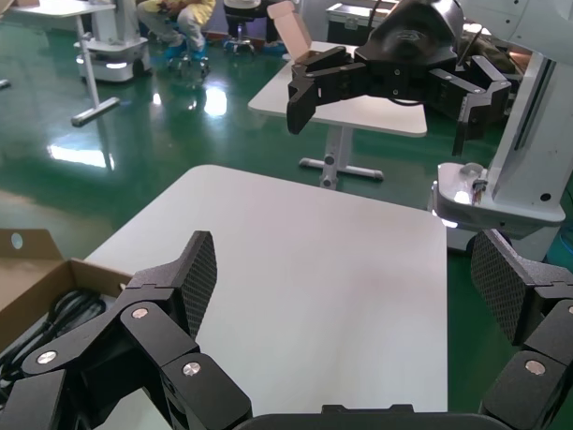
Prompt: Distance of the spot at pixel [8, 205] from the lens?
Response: Its depth is about 214.5 cm.

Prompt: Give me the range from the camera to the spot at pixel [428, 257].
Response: 75.5 cm from the camera.

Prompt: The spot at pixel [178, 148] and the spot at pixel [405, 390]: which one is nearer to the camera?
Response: The spot at pixel [405, 390] is nearer the lens.

